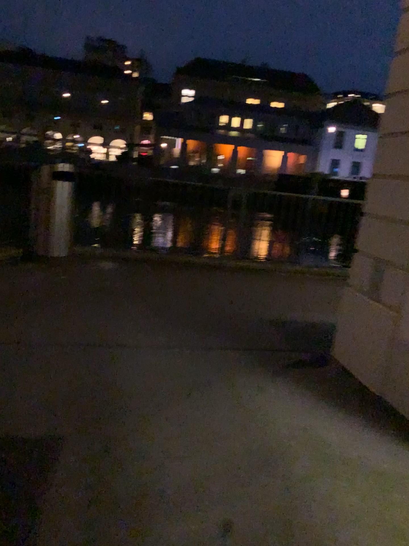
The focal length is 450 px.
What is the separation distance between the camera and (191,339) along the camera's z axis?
357cm

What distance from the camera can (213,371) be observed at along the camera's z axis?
10.0 feet

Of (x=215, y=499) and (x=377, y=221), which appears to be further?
(x=377, y=221)

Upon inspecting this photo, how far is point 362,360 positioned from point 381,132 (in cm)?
156

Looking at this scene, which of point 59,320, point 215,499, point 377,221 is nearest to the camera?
point 215,499

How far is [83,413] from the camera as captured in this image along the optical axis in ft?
7.91

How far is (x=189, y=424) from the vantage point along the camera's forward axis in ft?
7.82

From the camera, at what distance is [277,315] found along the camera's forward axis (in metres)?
4.38

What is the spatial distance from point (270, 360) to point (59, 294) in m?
2.15

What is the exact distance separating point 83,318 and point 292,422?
2.00 meters

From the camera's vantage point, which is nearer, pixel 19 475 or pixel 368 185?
pixel 19 475

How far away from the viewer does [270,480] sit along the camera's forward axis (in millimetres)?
2014

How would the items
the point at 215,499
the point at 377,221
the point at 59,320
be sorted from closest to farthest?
1. the point at 215,499
2. the point at 377,221
3. the point at 59,320

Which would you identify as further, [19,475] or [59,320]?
[59,320]

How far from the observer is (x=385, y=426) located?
2.54 metres

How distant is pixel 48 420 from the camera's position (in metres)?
2.34

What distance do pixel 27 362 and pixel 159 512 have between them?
1546 millimetres

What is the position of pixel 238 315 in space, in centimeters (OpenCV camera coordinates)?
(33, 46, 427)

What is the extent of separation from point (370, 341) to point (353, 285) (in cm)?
41

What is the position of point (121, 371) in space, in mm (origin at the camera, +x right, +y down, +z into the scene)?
(-530, 669, 2904)

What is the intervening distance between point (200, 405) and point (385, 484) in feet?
3.35

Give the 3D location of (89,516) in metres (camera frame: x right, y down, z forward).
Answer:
(-0.43, 0.95, 1.72)

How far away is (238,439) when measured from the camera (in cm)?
229
